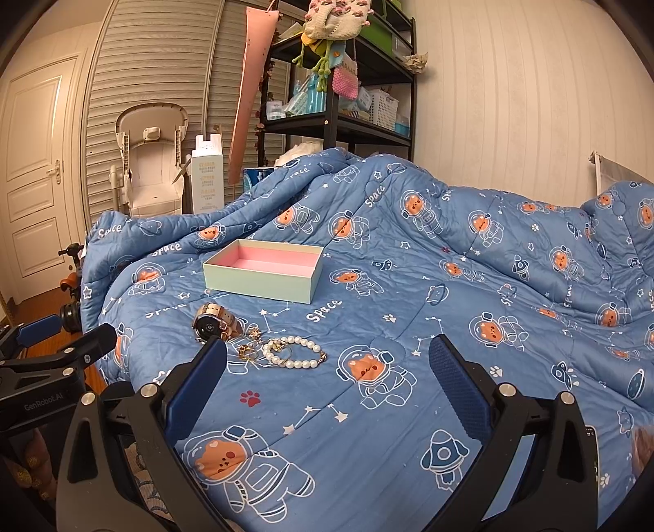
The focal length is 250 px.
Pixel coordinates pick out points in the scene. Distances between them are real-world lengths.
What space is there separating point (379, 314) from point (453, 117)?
1.411m

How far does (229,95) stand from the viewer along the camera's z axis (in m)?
1.470

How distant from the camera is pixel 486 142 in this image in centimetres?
109.4

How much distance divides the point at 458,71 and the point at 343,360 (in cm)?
167.1

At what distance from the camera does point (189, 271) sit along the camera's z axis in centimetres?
46.4

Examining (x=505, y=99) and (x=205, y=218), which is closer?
(x=205, y=218)

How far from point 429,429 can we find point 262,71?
141.3cm

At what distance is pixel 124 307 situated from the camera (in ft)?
1.065

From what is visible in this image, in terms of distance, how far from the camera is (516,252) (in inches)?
19.27

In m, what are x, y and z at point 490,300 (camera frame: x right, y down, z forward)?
(0.309, 0.070, 0.397)

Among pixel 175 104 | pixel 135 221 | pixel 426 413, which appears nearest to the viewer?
pixel 426 413

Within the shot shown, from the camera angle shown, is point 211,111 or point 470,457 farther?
point 211,111

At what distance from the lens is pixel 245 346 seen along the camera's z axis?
0.981 feet

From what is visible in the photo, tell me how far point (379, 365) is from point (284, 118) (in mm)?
1095

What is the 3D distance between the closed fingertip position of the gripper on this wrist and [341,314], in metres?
0.265

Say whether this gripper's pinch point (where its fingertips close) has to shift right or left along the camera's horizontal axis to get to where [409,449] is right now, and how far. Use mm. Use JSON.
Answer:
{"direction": "right", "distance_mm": 76}

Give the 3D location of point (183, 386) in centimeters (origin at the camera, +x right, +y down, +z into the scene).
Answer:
(-4.8, 4.1, 6.7)

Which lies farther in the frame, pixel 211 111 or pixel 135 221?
pixel 211 111

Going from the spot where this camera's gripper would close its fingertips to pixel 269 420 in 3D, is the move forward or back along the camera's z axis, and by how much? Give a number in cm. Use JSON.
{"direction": "forward", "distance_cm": 7.3}

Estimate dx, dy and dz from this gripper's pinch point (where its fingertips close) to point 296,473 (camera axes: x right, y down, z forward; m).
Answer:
(-0.026, 0.136, 0.024)

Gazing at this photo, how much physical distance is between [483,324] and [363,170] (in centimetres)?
47.8

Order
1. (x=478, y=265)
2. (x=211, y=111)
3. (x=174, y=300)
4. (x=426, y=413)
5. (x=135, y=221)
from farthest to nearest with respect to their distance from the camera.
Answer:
(x=211, y=111)
(x=478, y=265)
(x=135, y=221)
(x=174, y=300)
(x=426, y=413)

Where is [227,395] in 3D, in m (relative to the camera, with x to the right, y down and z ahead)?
(-0.102, 0.136, 0.221)

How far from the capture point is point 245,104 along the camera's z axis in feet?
2.941

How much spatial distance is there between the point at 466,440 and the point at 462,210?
56.7cm

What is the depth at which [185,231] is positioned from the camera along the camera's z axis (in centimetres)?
54.0

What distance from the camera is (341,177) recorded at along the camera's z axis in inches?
24.43
